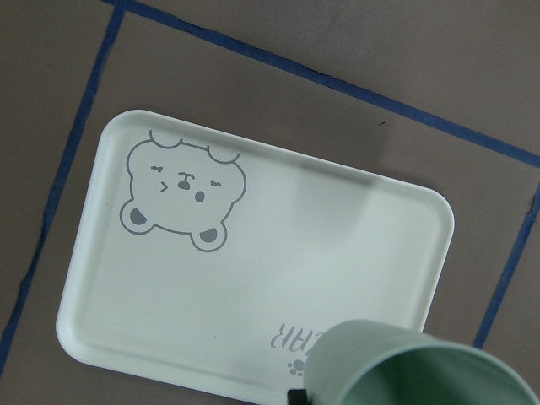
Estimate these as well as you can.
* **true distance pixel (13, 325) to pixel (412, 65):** 16 inches
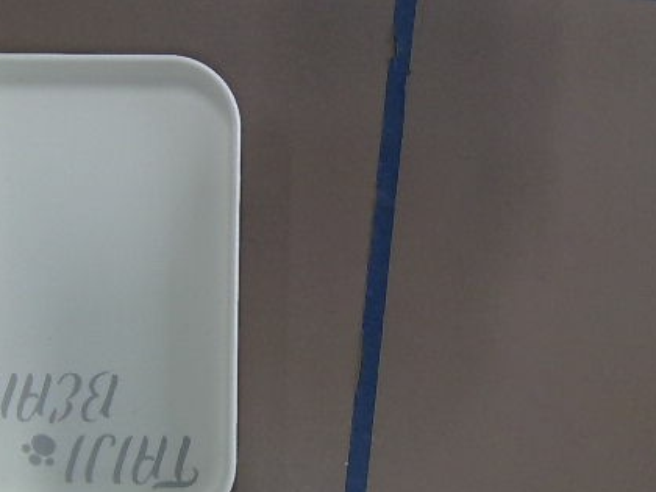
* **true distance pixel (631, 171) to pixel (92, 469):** 12 inches
